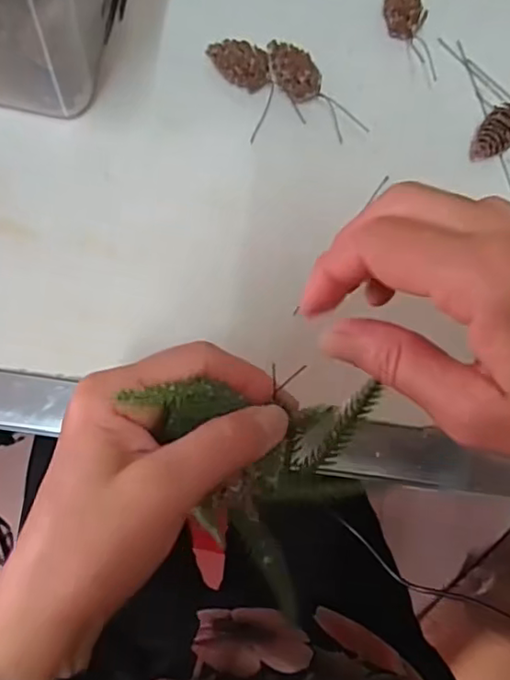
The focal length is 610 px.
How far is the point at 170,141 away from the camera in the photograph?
1.177ft

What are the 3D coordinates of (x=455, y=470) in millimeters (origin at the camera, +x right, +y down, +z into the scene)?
(112, 74, 337)

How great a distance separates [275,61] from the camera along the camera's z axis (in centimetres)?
35.1

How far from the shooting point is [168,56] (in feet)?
1.199

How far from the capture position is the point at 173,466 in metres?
0.208

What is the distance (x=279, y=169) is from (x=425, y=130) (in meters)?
0.092

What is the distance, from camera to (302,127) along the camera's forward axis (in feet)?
1.183

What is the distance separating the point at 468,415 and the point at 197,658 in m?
0.255

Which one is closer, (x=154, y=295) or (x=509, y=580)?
(x=154, y=295)

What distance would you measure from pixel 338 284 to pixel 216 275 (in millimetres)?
140

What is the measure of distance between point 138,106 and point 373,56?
0.144m

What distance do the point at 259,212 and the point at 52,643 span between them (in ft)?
0.791

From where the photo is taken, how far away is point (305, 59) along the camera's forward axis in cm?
35.1

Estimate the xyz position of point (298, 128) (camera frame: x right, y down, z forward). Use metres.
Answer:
(0.025, -0.122, 0.361)

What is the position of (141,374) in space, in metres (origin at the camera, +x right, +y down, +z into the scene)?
(-0.043, 0.013, 0.229)

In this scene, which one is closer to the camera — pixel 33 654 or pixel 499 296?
pixel 499 296

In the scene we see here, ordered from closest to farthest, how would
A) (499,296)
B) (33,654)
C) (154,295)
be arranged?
(499,296) < (33,654) < (154,295)

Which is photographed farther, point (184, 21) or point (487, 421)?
point (184, 21)

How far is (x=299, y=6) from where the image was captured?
1.258 feet

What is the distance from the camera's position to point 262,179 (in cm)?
35.4

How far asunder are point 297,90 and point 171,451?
0.775 ft

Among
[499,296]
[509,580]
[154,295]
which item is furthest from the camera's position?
[509,580]

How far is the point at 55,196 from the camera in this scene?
345 millimetres
